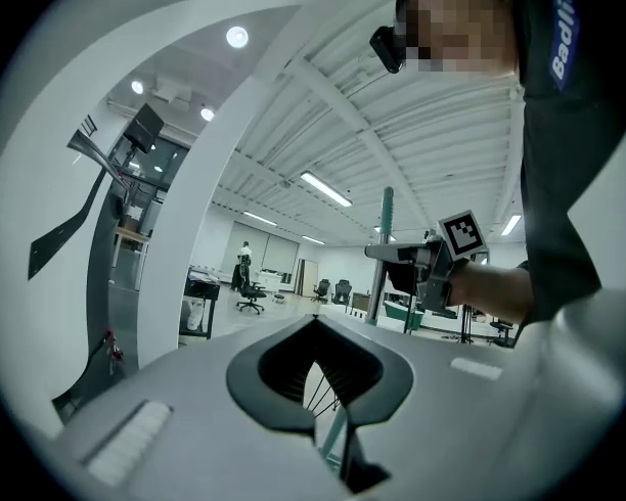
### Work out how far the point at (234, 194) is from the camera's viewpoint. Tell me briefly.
Its depth is about 400 centimetres.

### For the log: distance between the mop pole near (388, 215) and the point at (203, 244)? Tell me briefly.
About 605 centimetres, straight-line.

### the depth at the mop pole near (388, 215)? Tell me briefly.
25 centimetres.

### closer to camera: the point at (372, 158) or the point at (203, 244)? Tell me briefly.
The point at (372, 158) is nearer.

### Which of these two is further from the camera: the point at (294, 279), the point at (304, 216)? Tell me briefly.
That's the point at (294, 279).

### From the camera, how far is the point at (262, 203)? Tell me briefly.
It's 445 centimetres away.

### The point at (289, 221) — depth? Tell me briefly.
Around 512 centimetres.

